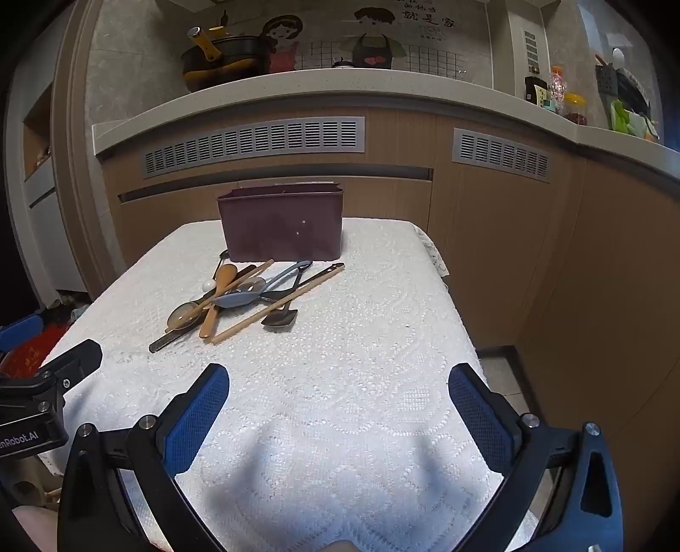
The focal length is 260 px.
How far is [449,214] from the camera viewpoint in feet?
1.808

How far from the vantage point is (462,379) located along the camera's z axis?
0.096 meters

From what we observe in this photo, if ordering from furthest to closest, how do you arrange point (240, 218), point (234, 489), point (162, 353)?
point (240, 218) > point (162, 353) > point (234, 489)

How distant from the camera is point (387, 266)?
384 millimetres

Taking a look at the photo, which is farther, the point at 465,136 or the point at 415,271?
the point at 465,136

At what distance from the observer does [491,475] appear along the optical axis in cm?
12.7

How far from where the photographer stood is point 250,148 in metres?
0.500

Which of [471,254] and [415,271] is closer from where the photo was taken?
[415,271]

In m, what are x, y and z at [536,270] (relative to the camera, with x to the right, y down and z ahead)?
(0.579, -0.051, 0.600)

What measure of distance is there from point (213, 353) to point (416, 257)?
32.4 centimetres

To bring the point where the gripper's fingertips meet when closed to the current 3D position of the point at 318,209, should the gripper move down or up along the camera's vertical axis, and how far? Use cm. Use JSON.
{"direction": "up", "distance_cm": 14.5}

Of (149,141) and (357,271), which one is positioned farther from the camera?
(149,141)

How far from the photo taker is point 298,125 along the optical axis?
1.544ft

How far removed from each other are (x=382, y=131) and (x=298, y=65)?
72.0 cm

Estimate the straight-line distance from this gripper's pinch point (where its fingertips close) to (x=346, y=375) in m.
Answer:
0.097

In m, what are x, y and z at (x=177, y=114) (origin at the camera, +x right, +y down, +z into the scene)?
(-0.373, -0.405, 0.425)

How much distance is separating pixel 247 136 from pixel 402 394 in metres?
0.568

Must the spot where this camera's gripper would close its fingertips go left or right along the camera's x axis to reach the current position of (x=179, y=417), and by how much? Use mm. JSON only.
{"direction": "left", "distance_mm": 53}

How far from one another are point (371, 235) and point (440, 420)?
37.0 cm

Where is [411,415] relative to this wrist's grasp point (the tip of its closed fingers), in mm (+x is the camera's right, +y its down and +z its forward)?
(56, 63, 52)

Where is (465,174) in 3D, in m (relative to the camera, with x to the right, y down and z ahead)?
(0.285, -0.253, 0.496)

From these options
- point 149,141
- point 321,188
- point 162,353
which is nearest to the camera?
point 162,353

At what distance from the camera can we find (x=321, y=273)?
1.189ft

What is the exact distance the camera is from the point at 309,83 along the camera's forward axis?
399 millimetres

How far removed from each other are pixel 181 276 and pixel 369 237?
1.083 feet

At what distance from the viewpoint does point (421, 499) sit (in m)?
0.123

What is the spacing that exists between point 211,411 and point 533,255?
2.566 feet
